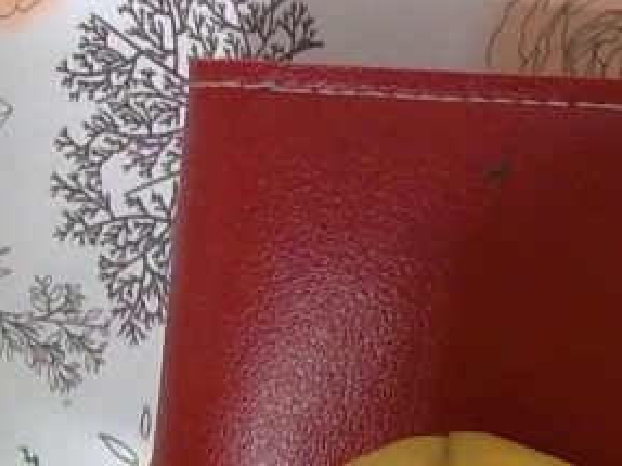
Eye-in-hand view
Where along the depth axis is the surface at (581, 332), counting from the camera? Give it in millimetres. 90 millimetres.
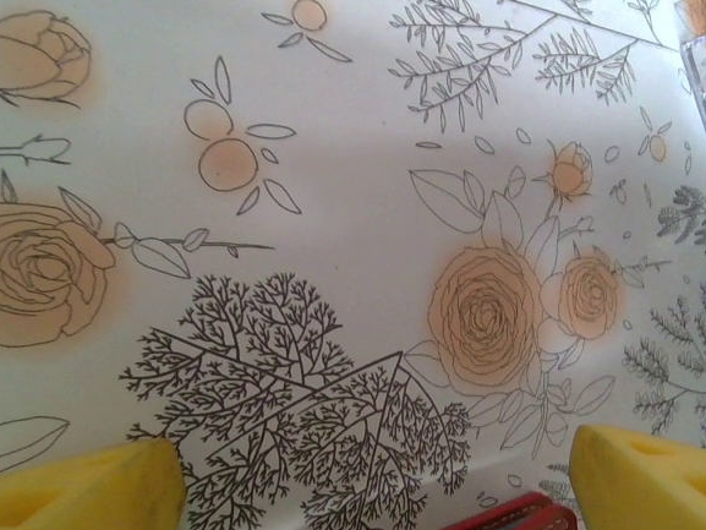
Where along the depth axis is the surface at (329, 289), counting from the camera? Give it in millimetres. 111 millimetres.
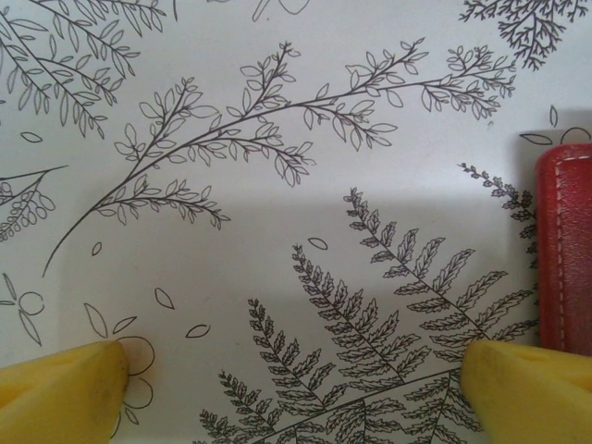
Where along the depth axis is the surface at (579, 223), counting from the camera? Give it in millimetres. 82 millimetres.
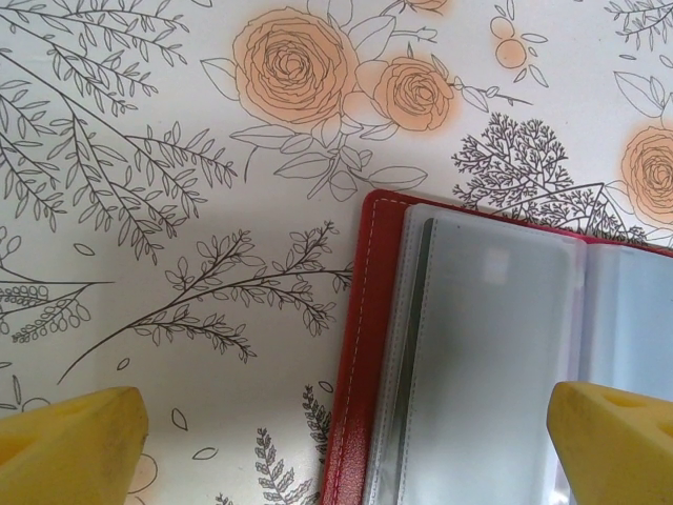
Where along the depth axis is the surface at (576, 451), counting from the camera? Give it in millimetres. 84 millimetres.
